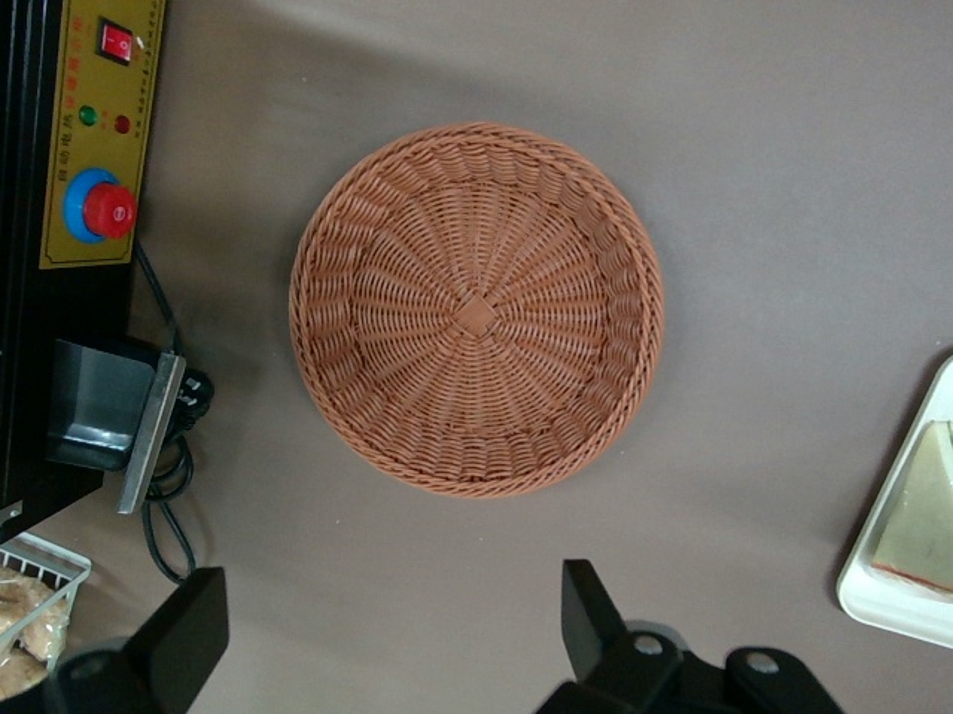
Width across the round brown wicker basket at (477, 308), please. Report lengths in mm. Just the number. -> 289
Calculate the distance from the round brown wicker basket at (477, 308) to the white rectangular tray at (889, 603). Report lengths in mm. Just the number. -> 462
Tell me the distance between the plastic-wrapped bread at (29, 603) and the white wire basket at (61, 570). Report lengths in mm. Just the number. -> 36
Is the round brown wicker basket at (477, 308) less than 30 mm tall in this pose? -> no
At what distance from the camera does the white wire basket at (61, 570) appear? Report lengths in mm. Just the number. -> 589
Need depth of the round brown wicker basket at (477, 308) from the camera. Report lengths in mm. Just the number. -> 487
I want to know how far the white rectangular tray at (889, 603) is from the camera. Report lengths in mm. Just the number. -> 524
